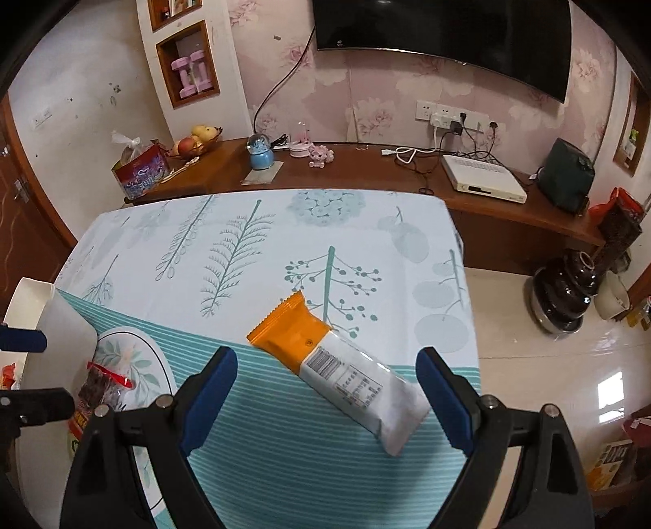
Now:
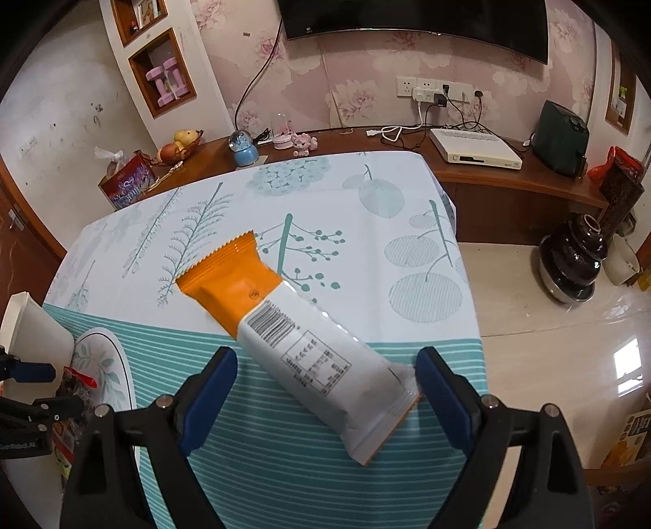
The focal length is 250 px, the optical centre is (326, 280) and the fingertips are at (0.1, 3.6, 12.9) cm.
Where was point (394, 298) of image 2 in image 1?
[418, 332]
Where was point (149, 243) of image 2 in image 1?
[185, 249]
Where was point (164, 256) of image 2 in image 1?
[205, 266]
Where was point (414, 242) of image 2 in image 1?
[436, 287]
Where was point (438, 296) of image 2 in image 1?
[451, 333]
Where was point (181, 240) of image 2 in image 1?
[223, 254]
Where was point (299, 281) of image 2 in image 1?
[344, 310]
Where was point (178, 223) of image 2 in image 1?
[217, 235]
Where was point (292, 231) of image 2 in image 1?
[335, 264]
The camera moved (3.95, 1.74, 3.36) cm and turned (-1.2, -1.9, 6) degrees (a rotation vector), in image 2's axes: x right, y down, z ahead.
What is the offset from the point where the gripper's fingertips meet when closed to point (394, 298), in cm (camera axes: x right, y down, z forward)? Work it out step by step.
Match in image 1: (418, 332)
Lens distortion: too large to triangulate
Depth by eye ≈ 14.0 cm
Right of the camera = (x - centre x) * depth / focal length = (394 - 326) * 14.0 / 250 = 3.8 cm
Down from the camera = (y - centre y) * depth / focal length = (298 - 280) * 14.0 / 250 = 1.0 cm
From the fingertips = (right, down, depth) - fingertips = (3.8, 1.0, 14.0) - (0.1, 3.6, 12.9) = (3.7, -2.6, 1.1) cm
Between the fingers? no
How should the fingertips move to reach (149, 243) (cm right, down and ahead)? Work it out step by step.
Match in image 1: (185, 249)
Lens distortion: too large to triangulate
Depth by eye ≈ 22.4 cm
Right of the camera ≈ -19.6 cm
Down from the camera ≈ -4.1 cm
From the fingertips = (right, down, depth) - fingertips = (-19.6, -4.1, 22.4) - (0.1, 3.6, 12.9) = (-19.7, -7.7, 9.5) cm
Between the fingers? no
